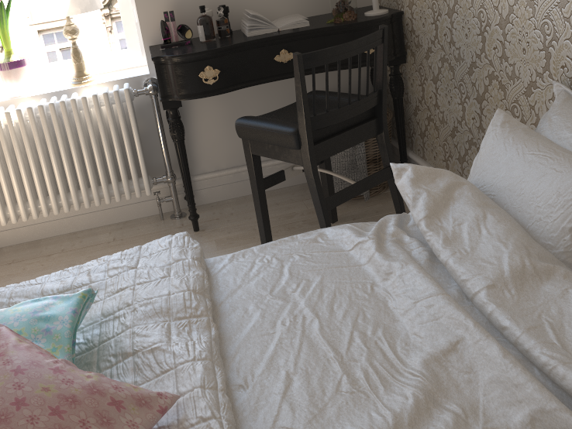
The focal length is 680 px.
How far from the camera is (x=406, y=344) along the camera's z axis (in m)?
1.33

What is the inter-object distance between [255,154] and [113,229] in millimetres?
1037

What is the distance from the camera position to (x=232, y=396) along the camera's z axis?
1.26 metres

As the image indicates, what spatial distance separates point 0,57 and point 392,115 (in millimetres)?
1893

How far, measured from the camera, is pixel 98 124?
3.15m

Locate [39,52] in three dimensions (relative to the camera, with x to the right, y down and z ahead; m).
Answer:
(-1.20, -0.79, 3.21)

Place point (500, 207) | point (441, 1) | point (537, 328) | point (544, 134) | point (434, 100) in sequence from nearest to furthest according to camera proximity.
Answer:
1. point (537, 328)
2. point (500, 207)
3. point (544, 134)
4. point (441, 1)
5. point (434, 100)

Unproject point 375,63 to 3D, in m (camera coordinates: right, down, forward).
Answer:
(0.32, -0.55, 2.44)

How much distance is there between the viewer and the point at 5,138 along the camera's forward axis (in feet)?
9.62

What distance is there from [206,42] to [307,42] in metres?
0.44

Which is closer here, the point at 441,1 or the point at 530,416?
the point at 530,416

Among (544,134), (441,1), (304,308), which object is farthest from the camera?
(441,1)

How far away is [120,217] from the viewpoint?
3.33 meters

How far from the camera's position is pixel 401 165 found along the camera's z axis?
1.77 metres

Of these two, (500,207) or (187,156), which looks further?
(187,156)

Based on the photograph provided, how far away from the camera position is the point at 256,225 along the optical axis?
309 centimetres

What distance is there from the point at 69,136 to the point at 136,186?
1.25ft

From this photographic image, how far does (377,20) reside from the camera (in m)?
2.83

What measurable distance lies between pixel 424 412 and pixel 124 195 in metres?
2.40

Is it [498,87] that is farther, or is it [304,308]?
[498,87]

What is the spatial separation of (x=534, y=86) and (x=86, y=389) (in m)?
1.59

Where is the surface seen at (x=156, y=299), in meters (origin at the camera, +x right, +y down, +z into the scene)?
(-0.27, 0.18, 1.47)

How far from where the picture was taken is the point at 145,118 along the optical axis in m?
3.19
